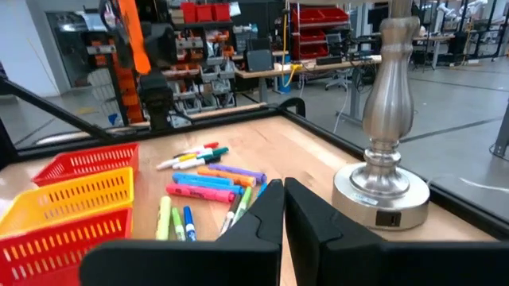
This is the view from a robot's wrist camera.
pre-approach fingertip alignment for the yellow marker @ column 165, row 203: left: 5.9 inches, down: 6.5 inches
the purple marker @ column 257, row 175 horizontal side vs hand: left
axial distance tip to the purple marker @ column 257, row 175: 12.3 inches
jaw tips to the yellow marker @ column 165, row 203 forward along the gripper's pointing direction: 9.3 inches
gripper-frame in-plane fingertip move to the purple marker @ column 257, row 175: left: 0.4 inches, down: 6.1 inches
